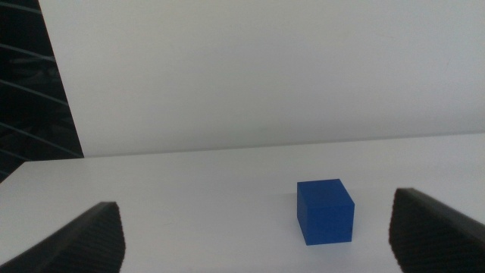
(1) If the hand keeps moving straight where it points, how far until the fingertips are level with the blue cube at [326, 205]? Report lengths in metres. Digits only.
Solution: 0.203
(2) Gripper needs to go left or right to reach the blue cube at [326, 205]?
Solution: right
